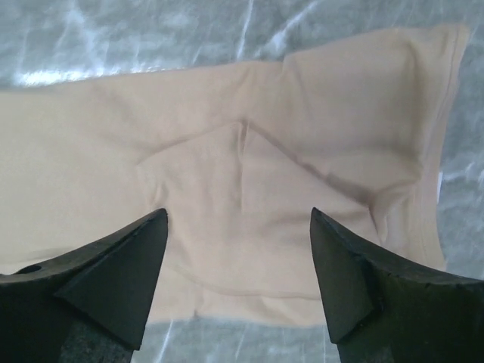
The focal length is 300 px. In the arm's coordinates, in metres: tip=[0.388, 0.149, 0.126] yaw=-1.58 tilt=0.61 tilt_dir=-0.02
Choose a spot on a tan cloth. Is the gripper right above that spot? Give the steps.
Tan cloth: pixel (333, 128)
Spot straight below the gripper: (242, 167)
Error right in the image ≈ 0.078 m
Error up in the image ≈ 0.032 m
Image right, in the arm's axes = (cos(yaw), sin(yaw)) = (cos(-1.58), sin(-1.58)) = (-0.009, -1.000)
Image up, in the arm's axes = (-sin(yaw), cos(yaw)) = (1.000, -0.009)
Move = error right × image right + error up × image up = 0.078 × (-0.009, -1.000) + 0.032 × (1.000, -0.009) = (0.031, -0.078) m
Target = tip + move = (0.388, 0.149) + (0.031, -0.078) = (0.419, 0.071) m
Distance to move = √(0.031² + (-0.078)²) = 0.084 m
Lined up (within 0.02 m)? 0.084 ≥ 0.02, so no
